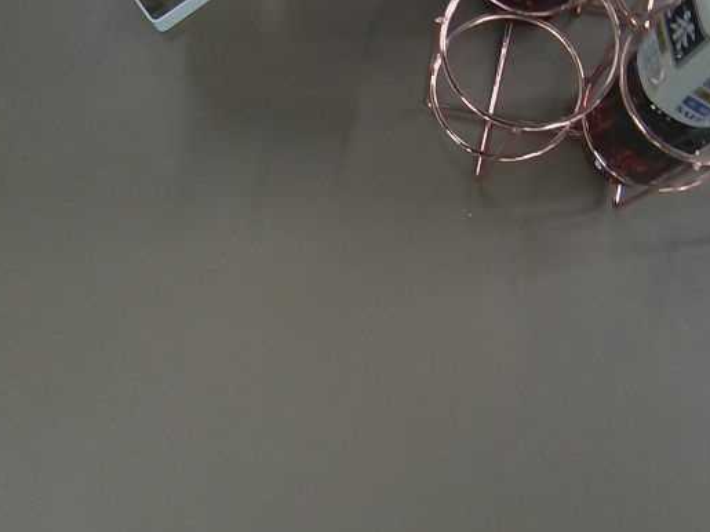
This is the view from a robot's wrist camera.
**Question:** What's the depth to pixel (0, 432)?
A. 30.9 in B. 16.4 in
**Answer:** B.

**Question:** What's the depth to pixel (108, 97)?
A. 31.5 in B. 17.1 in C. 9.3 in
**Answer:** B.

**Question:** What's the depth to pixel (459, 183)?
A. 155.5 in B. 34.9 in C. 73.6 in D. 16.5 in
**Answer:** D.

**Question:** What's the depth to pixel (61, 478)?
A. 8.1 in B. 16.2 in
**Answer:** B.

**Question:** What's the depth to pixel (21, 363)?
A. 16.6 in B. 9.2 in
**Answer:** A.

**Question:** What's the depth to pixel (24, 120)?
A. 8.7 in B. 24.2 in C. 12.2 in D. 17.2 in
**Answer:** D.

